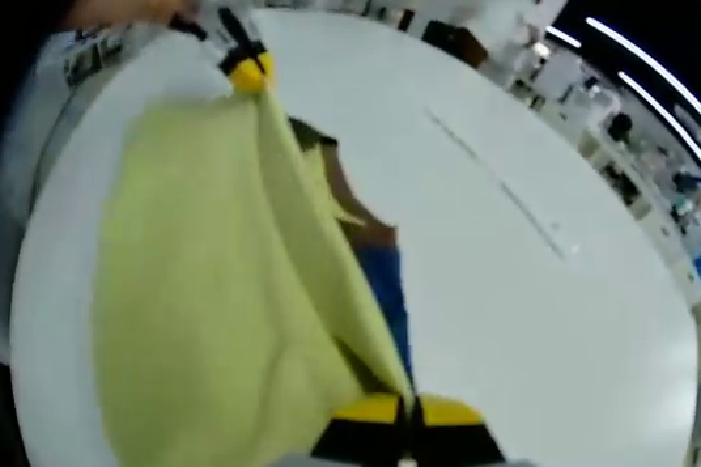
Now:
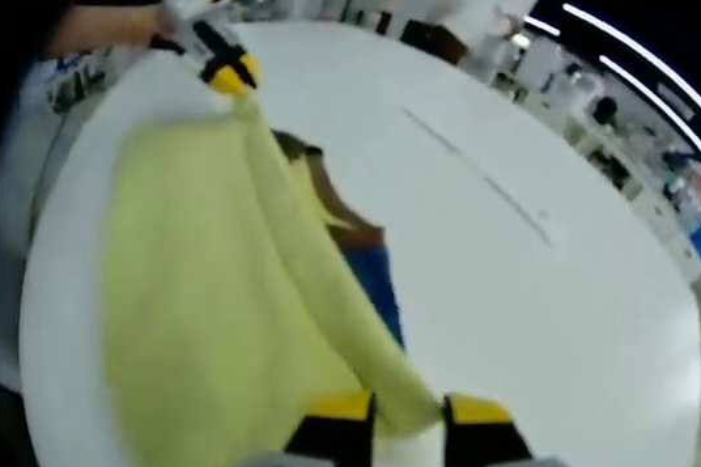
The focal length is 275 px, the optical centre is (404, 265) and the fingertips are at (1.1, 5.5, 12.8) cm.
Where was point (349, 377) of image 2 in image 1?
[352, 380]
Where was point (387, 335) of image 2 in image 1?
[393, 337]
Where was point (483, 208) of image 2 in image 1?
[497, 215]
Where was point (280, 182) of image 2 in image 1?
[292, 172]
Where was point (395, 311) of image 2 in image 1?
[403, 315]
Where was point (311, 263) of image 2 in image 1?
[319, 258]
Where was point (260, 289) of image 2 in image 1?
[260, 284]
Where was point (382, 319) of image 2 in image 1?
[389, 321]
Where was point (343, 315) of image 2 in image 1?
[349, 314]
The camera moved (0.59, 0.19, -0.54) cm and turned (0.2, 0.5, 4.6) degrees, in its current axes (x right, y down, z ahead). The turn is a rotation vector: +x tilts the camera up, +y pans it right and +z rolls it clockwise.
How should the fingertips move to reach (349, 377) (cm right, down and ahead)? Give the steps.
Same point in image 1: (352, 380)
Lens distortion: small
With the camera's turn undone = (352, 380) rotated by (-0.2, -0.5, -4.6) degrees = (359, 385)
Disparity in x = 359 − 349 = 10 px
Pixels from centre = 359 − 404 = -45 px
Depth = (focal length × move right − pixels from centre × move ahead) ÷ disparity = (275 × 0.59 − (-45) × (-0.54)) ÷ 10 = (162.25 − 24.3) ÷ 10 = 137.95 ÷ 10 = 13.8 cm
Right of the camera ≈ -2.9 cm
Down from the camera ≈ 6.0 cm
From the fingertips = (right, down, depth) − fingertips = (-2.9, 6.0, 13.8) − (1.1, 5.5, 12.8) = (-4.0, 0.5, 1.0) cm
If I closed now, would that point be between the fingertips? maybe
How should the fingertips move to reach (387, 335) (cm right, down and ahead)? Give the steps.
Same point in image 1: (393, 337)
Lens distortion: small
With the camera's turn undone = (393, 337) rotated by (-0.2, -0.5, -4.6) degrees = (396, 339)
Disparity in x = 396 − 387 = 9 px, too small to triangulate
Estimated depth ≈ 13.8 cm
Right of the camera = (x − centre x) × depth ÷ focal length = (387 − 404) × 13.8 ÷ 275 = -0.9 cm
Down from the camera = (y − centre y) × depth ÷ focal length = (335 − 265) × 13.8 ÷ 275 = 3.5 cm
From the fingertips = (right, down, depth) − fingertips = (-0.9, 3.5, 13.8) − (1.1, 5.5, 12.8) = (-2.0, -2.0, 1.0) cm
If I closed now, would that point be between the fingertips? no
